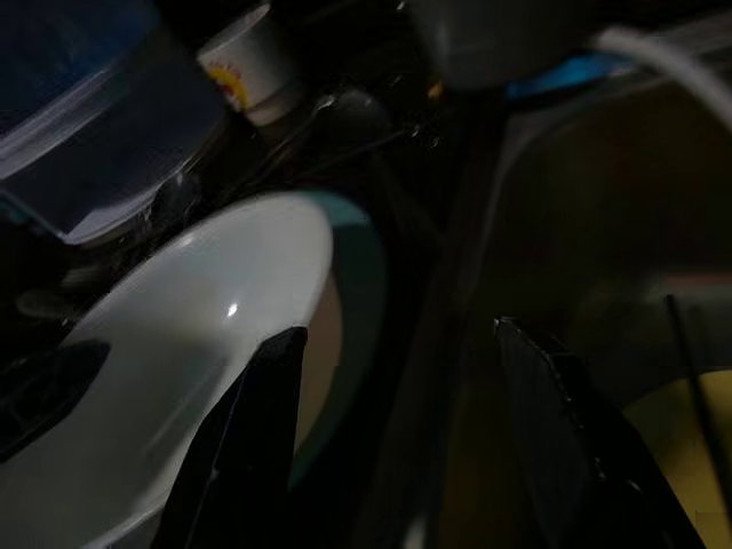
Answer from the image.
For the point at (623, 313) and the point at (280, 158), whose distance to the camera is larger?
the point at (280, 158)
Which of these two is further from the camera: the point at (371, 482), the point at (169, 133)?
the point at (169, 133)
In this picture, how far from the camera is the point at (157, 287)? Measure in inches.
9.0 in
